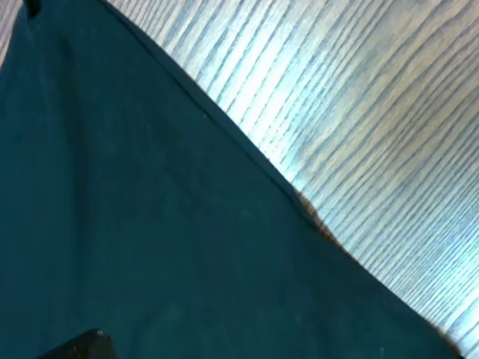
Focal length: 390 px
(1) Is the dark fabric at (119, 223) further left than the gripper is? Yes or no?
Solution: Yes.
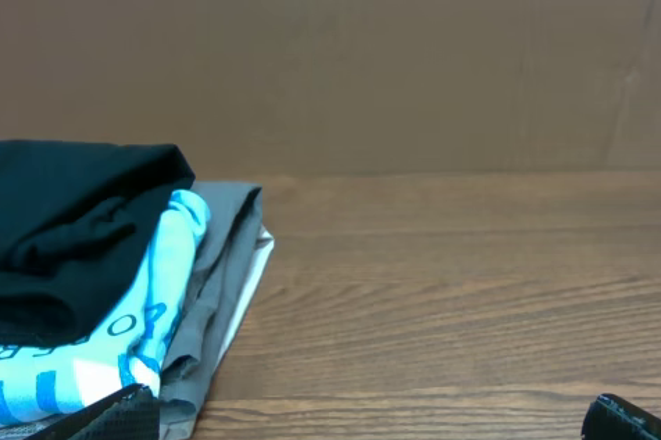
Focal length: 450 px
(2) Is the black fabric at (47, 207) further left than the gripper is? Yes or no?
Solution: Yes.
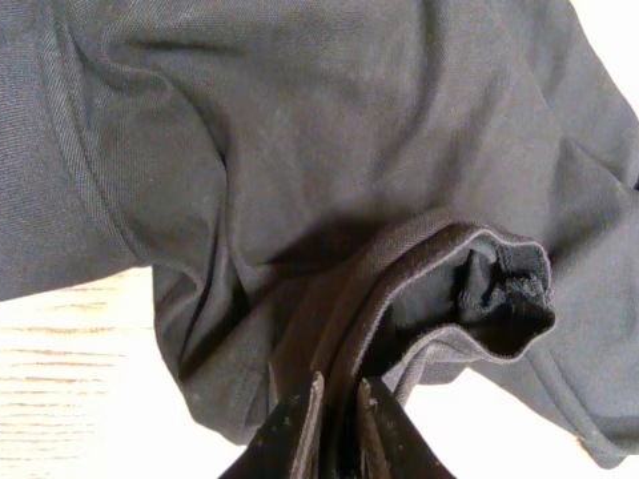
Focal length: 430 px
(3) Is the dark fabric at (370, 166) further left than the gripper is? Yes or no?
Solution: No.
